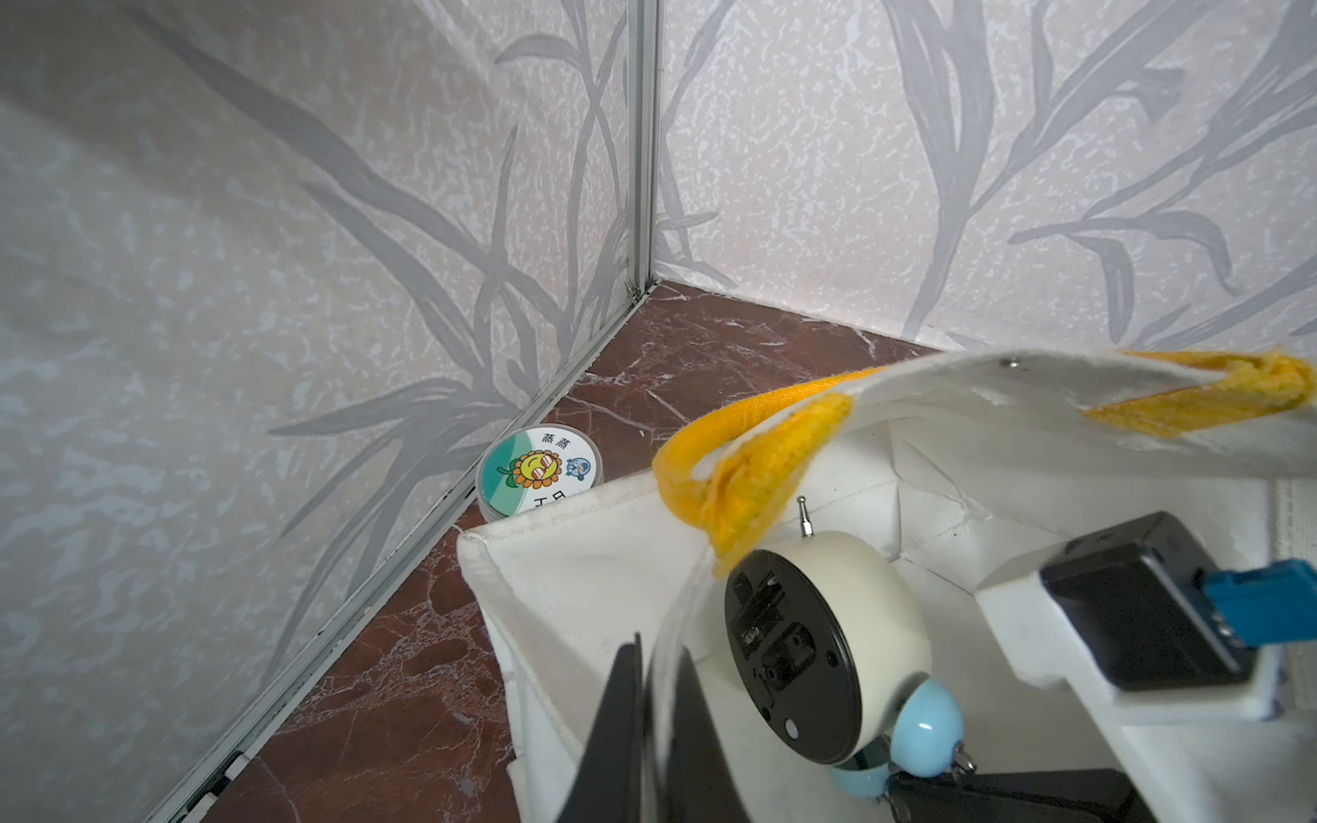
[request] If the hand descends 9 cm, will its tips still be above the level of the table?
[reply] yes
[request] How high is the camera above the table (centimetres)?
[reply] 32.0
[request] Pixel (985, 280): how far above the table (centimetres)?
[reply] 7.5
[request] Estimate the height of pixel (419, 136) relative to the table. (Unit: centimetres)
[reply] 23.0
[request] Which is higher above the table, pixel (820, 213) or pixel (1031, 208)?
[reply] pixel (1031, 208)
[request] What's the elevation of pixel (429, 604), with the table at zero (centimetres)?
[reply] 0.0
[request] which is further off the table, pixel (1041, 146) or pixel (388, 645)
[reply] pixel (1041, 146)
